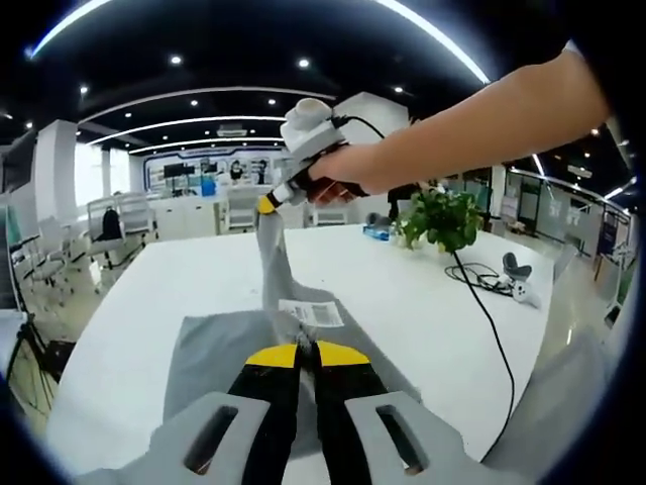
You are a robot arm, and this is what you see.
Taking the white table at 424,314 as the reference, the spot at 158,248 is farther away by 0.35 meters.
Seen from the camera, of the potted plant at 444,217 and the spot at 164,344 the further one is the potted plant at 444,217.
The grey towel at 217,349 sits 0.34 meters from the camera.
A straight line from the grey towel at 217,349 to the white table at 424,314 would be 0.47 meters long.
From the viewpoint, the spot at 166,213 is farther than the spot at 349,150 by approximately 1.96 meters.
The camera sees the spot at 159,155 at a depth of 4.74 meters.
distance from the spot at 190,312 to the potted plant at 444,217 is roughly 0.89 meters
